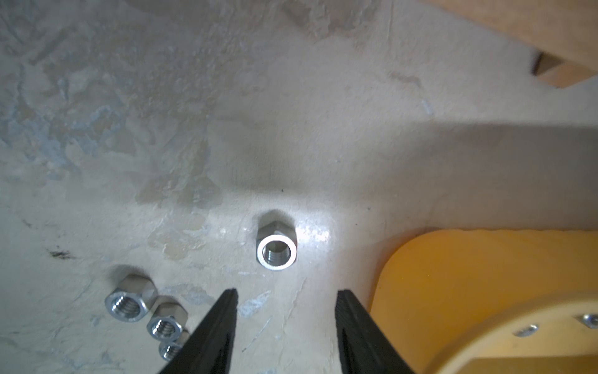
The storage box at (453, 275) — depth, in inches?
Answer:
4
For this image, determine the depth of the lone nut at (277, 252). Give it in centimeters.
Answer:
13
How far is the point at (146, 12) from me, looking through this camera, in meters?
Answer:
0.09
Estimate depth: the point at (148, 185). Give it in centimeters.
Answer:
12
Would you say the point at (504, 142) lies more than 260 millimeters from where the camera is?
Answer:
Nope.
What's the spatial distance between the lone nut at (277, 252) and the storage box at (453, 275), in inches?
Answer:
4
